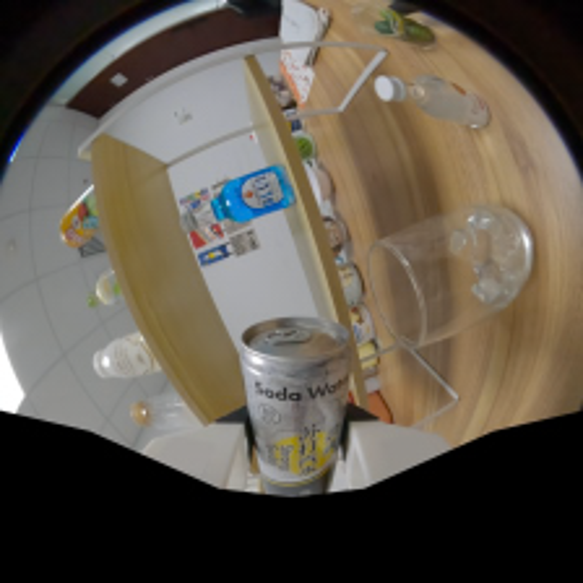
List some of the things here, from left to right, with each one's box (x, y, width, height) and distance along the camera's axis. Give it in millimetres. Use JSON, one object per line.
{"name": "clear plastic bottle", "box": [88, 268, 34, 39], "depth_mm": 175}
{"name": "white bottle", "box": [94, 333, 67, 44], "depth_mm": 193}
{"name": "clear plastic bottle", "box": [130, 393, 65, 36], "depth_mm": 228}
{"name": "blue bottle", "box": [211, 167, 83, 54], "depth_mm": 161}
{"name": "clear acrylic stand", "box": [362, 328, 96, 101], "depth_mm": 397}
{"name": "clear glass jar", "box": [367, 206, 167, 143], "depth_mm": 82}

